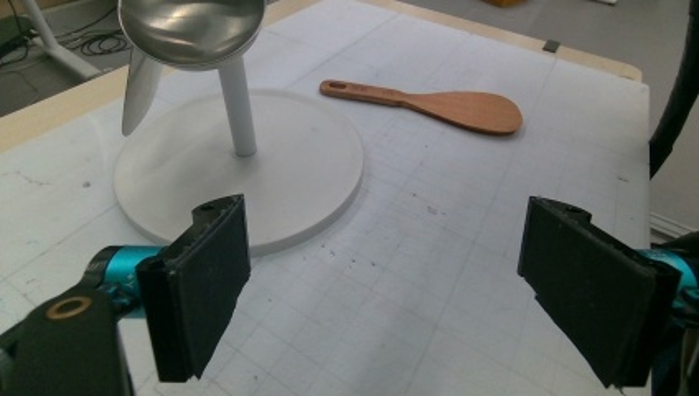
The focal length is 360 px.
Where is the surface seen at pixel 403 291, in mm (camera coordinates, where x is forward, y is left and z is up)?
(243, -36, -63)

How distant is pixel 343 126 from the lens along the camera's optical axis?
34.7 centimetres

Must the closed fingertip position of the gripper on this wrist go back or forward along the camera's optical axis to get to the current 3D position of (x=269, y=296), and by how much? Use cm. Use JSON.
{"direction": "forward", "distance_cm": 12.1}

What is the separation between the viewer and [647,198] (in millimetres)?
322

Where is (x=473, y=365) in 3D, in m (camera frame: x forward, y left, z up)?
(0.212, -0.074, -0.100)

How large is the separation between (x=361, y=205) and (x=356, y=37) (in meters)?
0.32

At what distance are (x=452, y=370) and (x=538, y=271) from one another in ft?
0.47

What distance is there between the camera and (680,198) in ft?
3.88

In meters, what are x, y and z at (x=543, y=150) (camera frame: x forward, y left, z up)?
(0.359, -0.195, 0.047)

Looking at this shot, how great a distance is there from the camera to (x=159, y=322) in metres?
0.07

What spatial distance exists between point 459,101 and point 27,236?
40.3cm

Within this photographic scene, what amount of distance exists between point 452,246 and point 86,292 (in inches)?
9.54

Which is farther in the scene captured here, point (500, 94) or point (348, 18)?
point (348, 18)

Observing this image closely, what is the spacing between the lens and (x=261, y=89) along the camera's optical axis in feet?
1.26

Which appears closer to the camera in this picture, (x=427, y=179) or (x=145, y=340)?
(x=145, y=340)

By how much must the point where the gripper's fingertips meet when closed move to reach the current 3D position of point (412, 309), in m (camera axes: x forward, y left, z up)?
(0.121, -0.032, -0.066)

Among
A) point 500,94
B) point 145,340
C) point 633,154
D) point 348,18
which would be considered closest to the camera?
point 145,340

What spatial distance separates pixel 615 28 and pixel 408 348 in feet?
8.83

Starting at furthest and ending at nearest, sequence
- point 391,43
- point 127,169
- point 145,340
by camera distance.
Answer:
point 391,43 > point 127,169 > point 145,340

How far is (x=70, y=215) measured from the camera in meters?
0.27

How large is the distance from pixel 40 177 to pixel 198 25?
215 millimetres

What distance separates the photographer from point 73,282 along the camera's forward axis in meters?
0.23

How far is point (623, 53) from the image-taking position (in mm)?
1884

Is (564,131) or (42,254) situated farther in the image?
(564,131)

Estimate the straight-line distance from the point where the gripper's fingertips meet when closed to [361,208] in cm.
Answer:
17.8

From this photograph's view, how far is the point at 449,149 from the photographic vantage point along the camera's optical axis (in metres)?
0.35

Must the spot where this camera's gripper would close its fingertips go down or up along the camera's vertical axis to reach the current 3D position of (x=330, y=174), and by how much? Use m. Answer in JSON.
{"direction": "up", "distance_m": 0.027}
